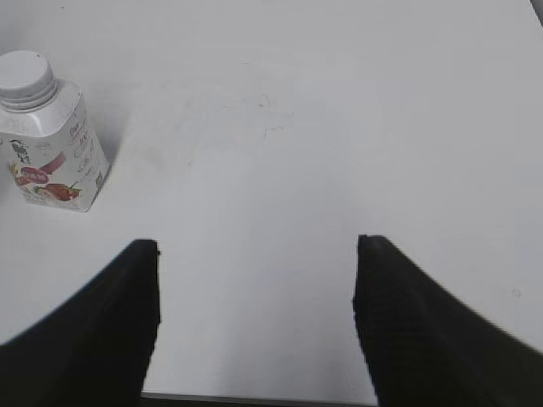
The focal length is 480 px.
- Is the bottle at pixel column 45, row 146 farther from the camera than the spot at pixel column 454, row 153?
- No.
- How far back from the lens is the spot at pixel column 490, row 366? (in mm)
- 70 mm.
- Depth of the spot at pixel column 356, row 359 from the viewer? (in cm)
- It's 34.0 cm away.
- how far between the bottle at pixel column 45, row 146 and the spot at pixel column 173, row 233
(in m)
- About 0.114 m.
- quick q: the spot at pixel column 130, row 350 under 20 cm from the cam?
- Yes.
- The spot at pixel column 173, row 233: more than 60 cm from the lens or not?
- No.
